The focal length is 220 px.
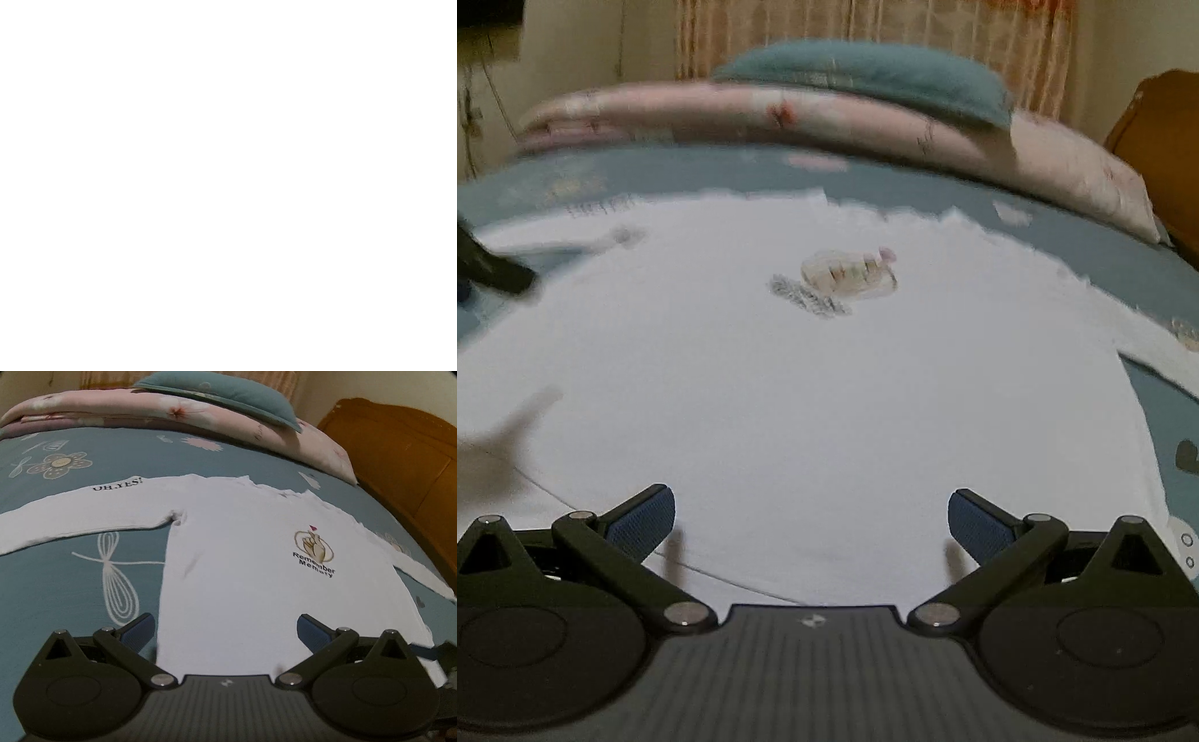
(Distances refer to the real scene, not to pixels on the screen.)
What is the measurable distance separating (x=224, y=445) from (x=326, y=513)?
1.554 ft

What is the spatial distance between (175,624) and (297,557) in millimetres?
208

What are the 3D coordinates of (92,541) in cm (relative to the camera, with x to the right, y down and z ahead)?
(-16.1, -1.8, 22.2)

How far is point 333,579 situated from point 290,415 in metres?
0.760

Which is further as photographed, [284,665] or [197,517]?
[197,517]

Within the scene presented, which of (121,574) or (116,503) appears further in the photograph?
(116,503)

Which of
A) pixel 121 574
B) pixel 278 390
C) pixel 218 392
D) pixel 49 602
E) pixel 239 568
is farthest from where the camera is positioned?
pixel 278 390

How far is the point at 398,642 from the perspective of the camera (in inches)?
2.71

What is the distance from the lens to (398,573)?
1.283 ft

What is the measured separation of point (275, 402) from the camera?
0.710 meters

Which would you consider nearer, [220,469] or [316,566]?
[316,566]

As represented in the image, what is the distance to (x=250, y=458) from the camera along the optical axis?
68.3 cm

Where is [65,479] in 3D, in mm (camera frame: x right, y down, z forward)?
(-311, -151, 312)

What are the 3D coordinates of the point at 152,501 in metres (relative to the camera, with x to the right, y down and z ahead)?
(-0.116, -0.084, 0.311)

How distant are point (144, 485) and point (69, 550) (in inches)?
7.27

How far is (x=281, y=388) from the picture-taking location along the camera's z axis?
5.809ft

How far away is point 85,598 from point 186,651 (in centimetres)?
10.7

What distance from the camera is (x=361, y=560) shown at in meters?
0.368

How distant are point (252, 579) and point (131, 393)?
879 millimetres

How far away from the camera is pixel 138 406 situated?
2.091ft

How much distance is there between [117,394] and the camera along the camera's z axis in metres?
0.606

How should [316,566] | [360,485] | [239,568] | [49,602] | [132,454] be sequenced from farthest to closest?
[360,485] > [132,454] > [316,566] > [239,568] > [49,602]

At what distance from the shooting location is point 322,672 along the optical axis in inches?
2.56
